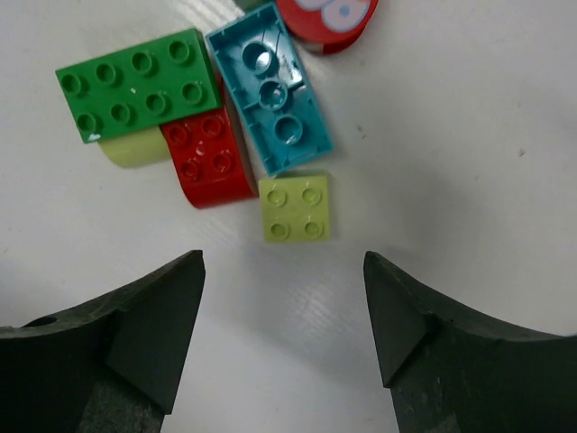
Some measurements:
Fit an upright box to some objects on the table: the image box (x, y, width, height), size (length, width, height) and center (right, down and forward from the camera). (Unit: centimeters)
1. red toy block: [160, 86, 97, 122]; [4.8, 3.3, 2.4]; [-3.5, -3.0, 16.7] cm

